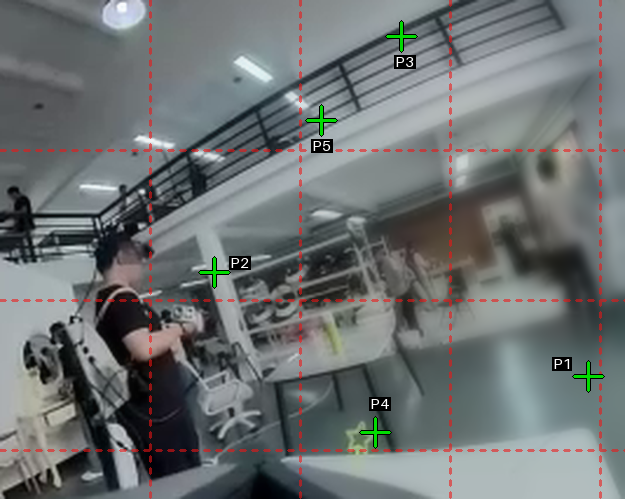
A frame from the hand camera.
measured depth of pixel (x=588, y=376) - 7 ft
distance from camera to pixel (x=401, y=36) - 13 ft
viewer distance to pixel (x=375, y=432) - 8 ft
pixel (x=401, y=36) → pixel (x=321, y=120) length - 5 ft
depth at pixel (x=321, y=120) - 15 ft
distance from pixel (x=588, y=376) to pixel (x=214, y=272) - 15 ft
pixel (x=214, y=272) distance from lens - 17 ft
